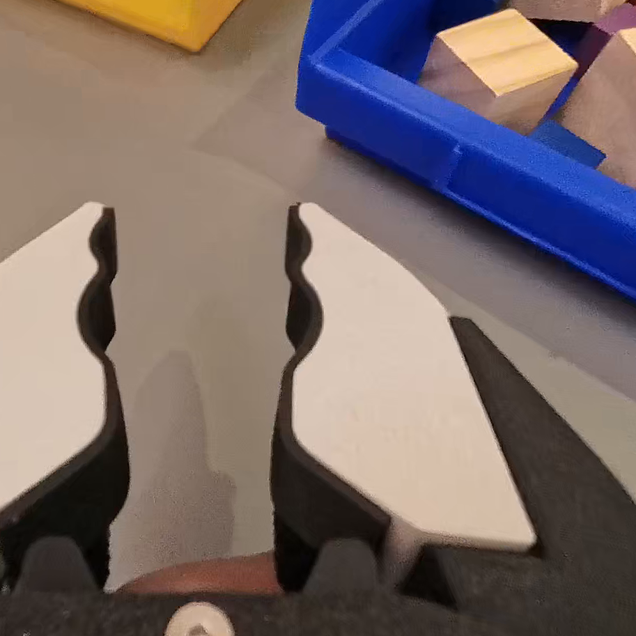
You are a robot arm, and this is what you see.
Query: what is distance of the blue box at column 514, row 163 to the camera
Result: Estimated at 190 mm.
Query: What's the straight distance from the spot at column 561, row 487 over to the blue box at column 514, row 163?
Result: About 137 mm apart.
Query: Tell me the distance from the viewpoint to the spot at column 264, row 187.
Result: Estimated at 232 mm.
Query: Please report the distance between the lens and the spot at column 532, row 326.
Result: Roughly 227 mm from the viewpoint.
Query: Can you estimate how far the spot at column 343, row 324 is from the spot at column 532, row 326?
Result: That's roughly 150 mm.
